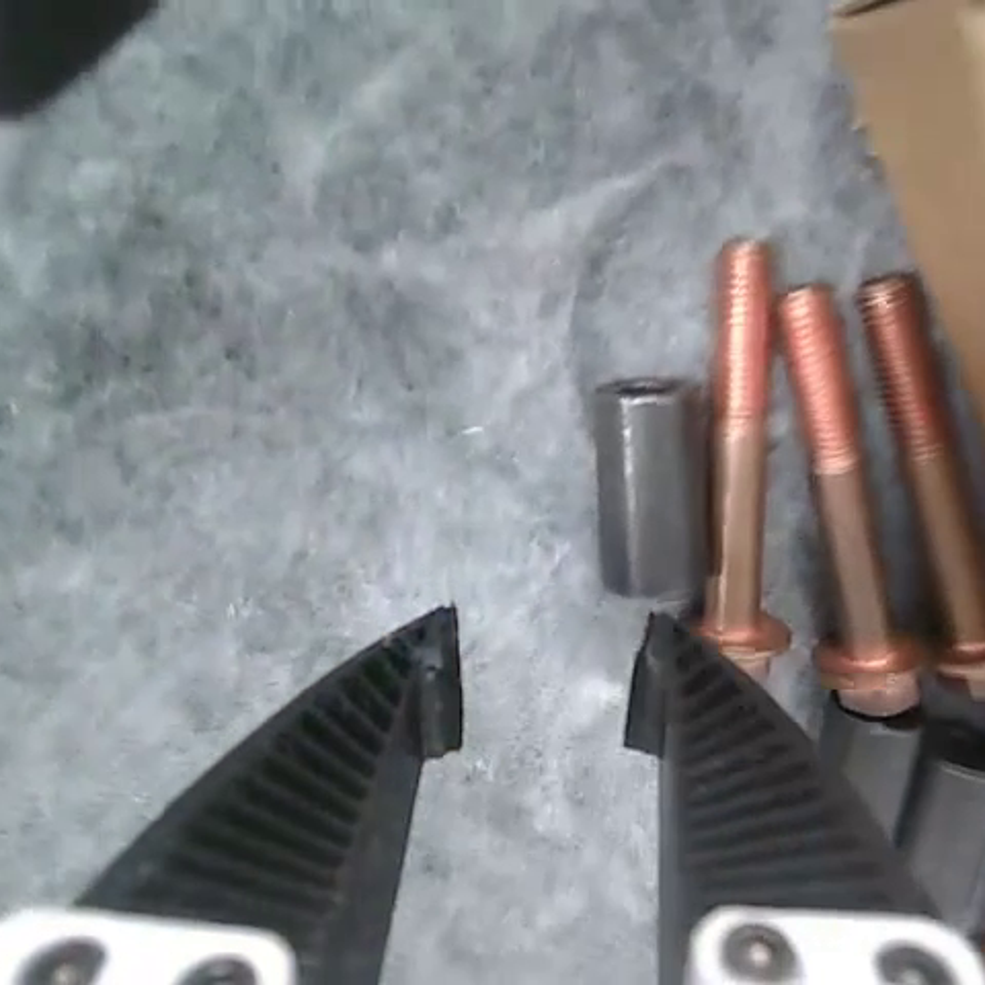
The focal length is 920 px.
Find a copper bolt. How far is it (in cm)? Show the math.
Position in the image: (875, 665)
Edges: (780, 301), (883, 716)
Apparent size = sqrt((883 - 780)^2 + (716 - 301)^2) = 428 px
True size: about 7.5 cm
Depth = focal length * true size / apparent size = 920 * 7.5 / 428 = 16.1 cm
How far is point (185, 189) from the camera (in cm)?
15.2
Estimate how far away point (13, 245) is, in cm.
15.3
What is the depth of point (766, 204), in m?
0.156
